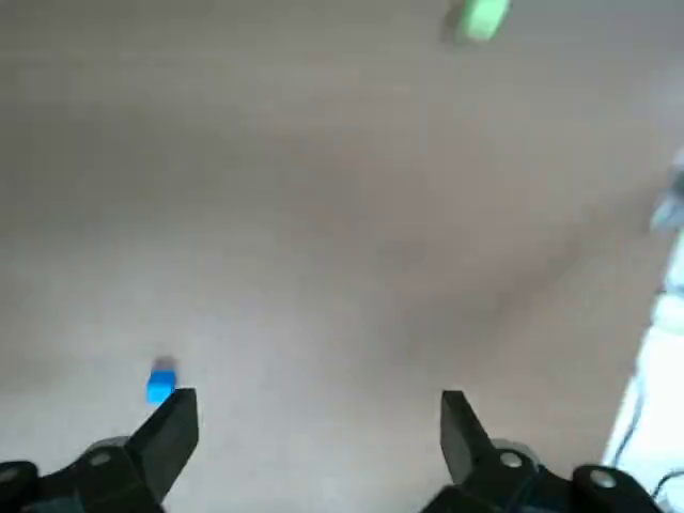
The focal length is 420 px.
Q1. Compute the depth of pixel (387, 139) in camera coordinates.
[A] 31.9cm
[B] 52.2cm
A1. [A] 31.9cm

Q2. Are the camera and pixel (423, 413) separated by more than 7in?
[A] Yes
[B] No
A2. [A] Yes

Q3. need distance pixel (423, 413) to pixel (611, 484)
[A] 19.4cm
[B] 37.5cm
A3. [B] 37.5cm

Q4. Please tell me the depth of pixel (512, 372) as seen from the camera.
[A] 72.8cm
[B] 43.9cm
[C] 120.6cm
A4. [B] 43.9cm

